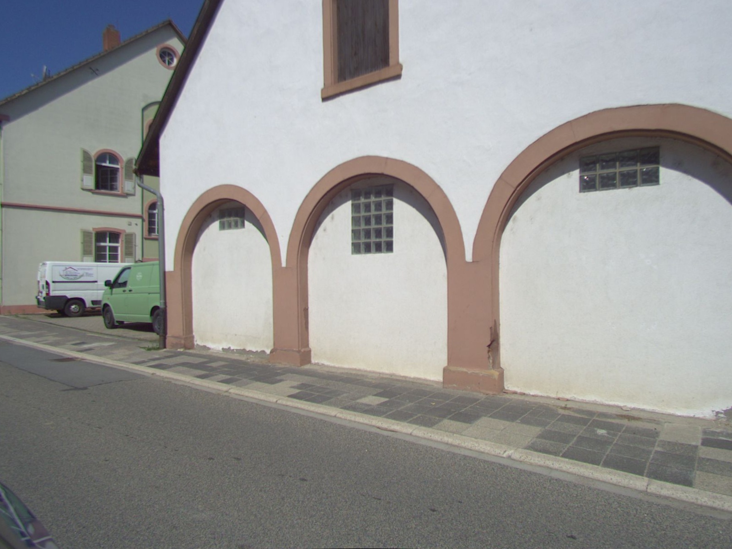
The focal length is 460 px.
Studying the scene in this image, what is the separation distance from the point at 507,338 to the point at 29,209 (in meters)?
21.7

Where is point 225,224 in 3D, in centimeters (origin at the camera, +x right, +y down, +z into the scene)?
(-281, -97, 913)

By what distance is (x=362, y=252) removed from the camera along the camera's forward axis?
7213mm

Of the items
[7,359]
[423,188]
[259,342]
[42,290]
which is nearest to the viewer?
[423,188]

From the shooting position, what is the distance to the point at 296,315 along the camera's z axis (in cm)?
766

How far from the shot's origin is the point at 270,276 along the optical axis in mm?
8339

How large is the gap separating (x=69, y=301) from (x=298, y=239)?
15304 mm

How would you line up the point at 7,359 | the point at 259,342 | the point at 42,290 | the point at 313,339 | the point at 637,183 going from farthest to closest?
the point at 42,290 → the point at 7,359 → the point at 259,342 → the point at 313,339 → the point at 637,183

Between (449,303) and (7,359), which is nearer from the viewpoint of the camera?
(449,303)

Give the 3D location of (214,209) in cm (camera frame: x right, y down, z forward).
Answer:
(-306, -128, 925)

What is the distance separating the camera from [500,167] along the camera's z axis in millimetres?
5695

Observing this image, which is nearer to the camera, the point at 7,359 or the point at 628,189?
the point at 628,189

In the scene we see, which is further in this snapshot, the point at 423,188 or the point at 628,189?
the point at 423,188

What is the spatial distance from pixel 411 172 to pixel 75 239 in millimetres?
20052

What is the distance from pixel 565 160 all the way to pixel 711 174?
1.43 metres

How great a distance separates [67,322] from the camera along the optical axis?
1619 centimetres

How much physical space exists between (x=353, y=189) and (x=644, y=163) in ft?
13.0

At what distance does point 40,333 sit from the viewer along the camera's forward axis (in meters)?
13.4

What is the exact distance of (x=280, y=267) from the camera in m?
7.88

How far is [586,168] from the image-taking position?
5355 mm

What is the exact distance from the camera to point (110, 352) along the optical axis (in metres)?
9.63

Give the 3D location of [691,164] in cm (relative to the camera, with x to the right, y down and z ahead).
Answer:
(338, -111, 472)

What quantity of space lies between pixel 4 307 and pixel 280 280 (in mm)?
17648
